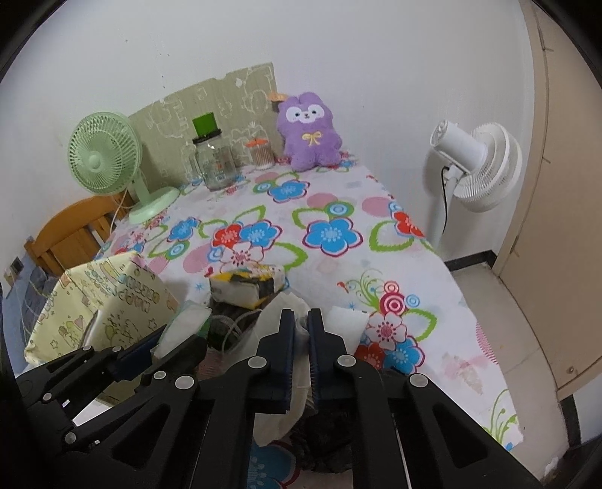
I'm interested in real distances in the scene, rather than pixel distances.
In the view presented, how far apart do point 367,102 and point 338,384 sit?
0.684m

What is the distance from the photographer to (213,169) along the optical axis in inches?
18.96

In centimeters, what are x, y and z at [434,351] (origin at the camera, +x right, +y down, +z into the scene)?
(12.2, 8.5, 17.1)

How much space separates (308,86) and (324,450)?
69.0cm

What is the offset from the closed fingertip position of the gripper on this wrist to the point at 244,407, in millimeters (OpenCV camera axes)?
(-17, 7, -73)

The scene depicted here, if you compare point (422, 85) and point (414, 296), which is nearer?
point (414, 296)

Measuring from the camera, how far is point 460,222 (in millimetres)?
840

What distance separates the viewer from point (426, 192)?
2.386 feet

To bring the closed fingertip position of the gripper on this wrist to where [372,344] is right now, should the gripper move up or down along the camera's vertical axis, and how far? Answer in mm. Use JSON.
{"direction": "down", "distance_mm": 42}

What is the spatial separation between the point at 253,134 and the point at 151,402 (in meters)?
0.651

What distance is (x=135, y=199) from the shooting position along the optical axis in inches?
24.80

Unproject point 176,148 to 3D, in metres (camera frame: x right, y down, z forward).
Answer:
(-0.358, -0.320, 0.558)

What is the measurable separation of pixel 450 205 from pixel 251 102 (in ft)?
2.706

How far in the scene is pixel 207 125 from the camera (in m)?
0.424

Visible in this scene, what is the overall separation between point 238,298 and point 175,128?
1.941ft

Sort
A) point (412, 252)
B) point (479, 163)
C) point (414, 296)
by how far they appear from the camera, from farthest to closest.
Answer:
point (479, 163)
point (412, 252)
point (414, 296)

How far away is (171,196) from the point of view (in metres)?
0.544

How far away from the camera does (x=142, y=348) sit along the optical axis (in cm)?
11.3

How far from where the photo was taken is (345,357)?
0.079m

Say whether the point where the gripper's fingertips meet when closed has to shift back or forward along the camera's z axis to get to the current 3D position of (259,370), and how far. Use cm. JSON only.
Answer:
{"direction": "back", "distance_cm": 5.7}

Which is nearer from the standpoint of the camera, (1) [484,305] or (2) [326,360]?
(2) [326,360]

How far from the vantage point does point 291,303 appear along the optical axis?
14.6 centimetres

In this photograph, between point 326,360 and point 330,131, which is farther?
point 330,131

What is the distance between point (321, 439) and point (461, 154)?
26.15 inches

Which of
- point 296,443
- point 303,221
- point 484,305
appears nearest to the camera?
point 296,443

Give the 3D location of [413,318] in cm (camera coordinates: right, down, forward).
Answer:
(11.1, 5.9, 20.1)

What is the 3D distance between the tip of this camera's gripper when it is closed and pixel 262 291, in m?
0.089
